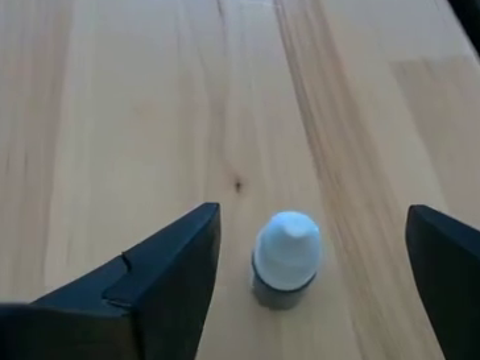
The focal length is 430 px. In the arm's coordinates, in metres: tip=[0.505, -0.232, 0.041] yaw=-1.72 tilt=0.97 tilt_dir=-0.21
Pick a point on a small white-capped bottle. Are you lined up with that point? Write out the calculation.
Small white-capped bottle: at (285, 255)
Where the gripper would land if lowered straight down: (312, 222)
Offset right in the image: about -0.008 m
Offset up in the image: about -0.009 m
Image right, in the arm's axes = (cos(yaw), sin(yaw)) = (cos(-1.72), sin(-1.72)) = (-0.149, -0.989)
Image up, in the arm's axes = (-sin(yaw), cos(yaw)) = (0.989, -0.149)
Move = offset right * image right + offset up * image up = -0.008 * (-0.149, -0.989) + (-0.009) * (0.989, -0.149) = (-0.008, 0.009) m
Target = tip + move = (0.505, -0.232) + (-0.008, 0.009) = (0.497, -0.223) m
Length of the move = sqrt((-0.008)^2 + 0.009^2) = 0.012 m
Lined up (within 0.02 m)? 0.012 < 0.02, so yes
